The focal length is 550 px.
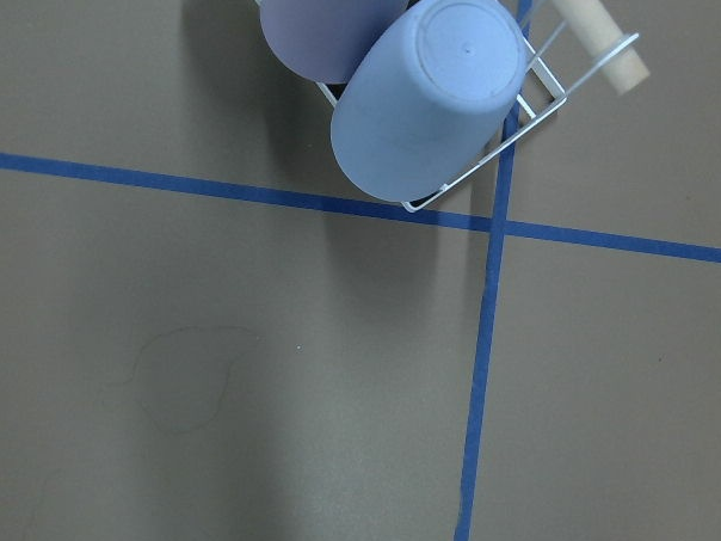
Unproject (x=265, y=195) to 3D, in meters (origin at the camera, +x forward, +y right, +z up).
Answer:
(0.367, -0.063, 0.050)

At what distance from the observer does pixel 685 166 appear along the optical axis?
386mm

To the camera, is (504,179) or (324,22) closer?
(324,22)

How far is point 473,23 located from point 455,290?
198 mm

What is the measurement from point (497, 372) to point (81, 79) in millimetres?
338

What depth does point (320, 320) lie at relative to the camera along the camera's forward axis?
1.213 feet

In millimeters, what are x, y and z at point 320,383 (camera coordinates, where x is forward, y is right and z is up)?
(370, -27, -76)

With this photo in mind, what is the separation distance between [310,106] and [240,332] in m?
0.16

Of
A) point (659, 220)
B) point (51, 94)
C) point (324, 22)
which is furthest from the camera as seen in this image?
point (659, 220)

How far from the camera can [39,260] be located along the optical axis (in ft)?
1.17

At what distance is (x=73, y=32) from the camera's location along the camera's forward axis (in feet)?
1.18

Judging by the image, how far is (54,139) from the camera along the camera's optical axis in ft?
1.17

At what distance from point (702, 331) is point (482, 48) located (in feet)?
0.95

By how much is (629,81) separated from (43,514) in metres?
0.41

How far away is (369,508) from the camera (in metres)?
0.37

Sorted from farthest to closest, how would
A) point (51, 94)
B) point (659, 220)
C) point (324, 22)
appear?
1. point (659, 220)
2. point (51, 94)
3. point (324, 22)

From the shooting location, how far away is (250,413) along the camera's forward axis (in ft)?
1.20

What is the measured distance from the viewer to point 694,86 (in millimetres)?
387

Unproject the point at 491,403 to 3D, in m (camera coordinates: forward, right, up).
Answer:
(0.378, 0.090, -0.091)

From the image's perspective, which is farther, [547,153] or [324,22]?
[547,153]

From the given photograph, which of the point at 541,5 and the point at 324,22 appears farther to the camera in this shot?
the point at 541,5

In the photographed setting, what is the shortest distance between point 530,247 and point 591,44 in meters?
0.18

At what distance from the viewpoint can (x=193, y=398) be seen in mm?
364
